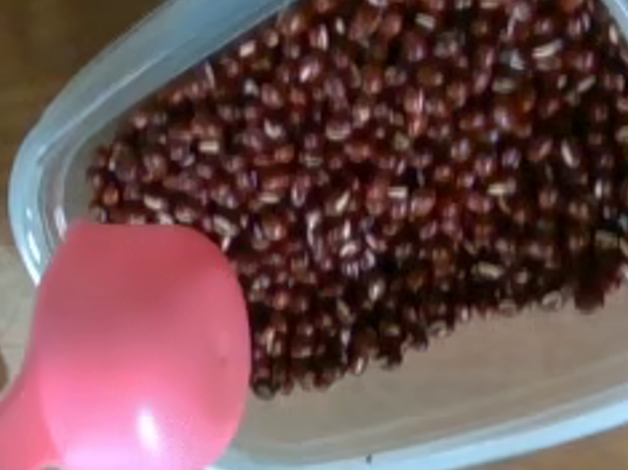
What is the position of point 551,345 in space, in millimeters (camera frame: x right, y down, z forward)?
(53, 25, 199)

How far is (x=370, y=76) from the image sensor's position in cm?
19.3

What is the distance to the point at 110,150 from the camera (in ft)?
0.703

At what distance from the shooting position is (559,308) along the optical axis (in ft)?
0.677

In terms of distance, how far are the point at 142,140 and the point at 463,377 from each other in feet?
0.316

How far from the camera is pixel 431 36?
0.192 m

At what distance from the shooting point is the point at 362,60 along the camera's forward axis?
0.639 feet

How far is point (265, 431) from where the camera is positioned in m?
0.234

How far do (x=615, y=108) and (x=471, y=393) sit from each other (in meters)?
0.072

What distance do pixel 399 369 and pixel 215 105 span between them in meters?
0.083

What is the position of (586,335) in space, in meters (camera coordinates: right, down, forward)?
(0.060, 0.022, 0.194)

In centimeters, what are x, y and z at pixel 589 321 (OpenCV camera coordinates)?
(6.1, 1.9, 19.7)

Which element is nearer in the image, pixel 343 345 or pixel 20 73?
pixel 343 345

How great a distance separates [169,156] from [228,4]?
0.057 meters

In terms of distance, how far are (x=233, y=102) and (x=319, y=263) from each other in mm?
50

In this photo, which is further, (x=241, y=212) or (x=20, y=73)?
(x=20, y=73)

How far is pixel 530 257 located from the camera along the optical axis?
0.211m

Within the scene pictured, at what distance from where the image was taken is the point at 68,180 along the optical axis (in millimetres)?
211

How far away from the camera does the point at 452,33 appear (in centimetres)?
19.2
